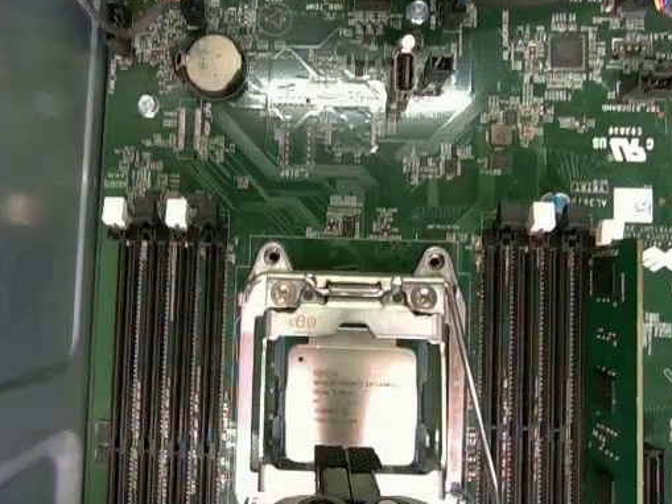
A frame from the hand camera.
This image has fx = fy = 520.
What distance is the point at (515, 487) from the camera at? 175mm
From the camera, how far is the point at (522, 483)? 175mm
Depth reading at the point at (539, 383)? 176mm
